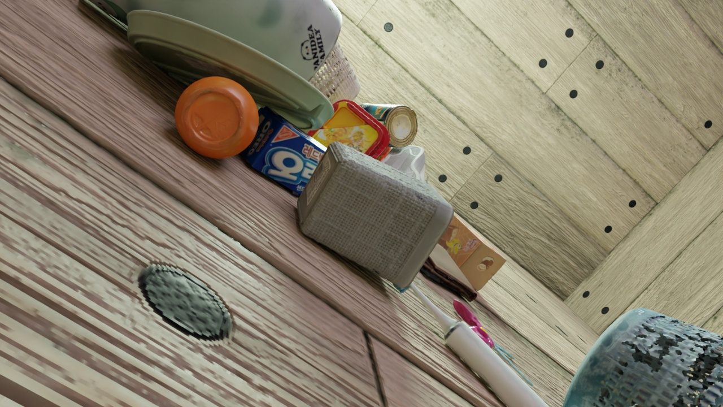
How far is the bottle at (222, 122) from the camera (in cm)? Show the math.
Endpoints: (174, 116), (258, 116)
Actual span ≈ 7.7 cm
Apparent span = 258 - 174 = 84 px
Focal length ≈ 520 px
Depth = focal length * actual span / apparent span = 520 * 7.7 / 84 = 47.7 cm
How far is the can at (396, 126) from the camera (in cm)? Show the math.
Endpoints: (365, 103), (399, 148)
Actual span ≈ 10.1 cm
Apparent span = sqrt((399 - 365)^2 + (148 - 103)^2) = 56 px
Depth = focal length * actual span / apparent span = 520 * 10.1 / 56 = 93.8 cm
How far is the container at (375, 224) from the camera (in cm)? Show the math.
Endpoints: (310, 177), (434, 247)
Actual span ≈ 13.4 cm
Apparent span = sqrt((434 - 310)^2 + (247 - 177)^2) = 142 px
Depth = focal length * actual span / apparent span = 520 * 13.4 / 142 = 49.1 cm
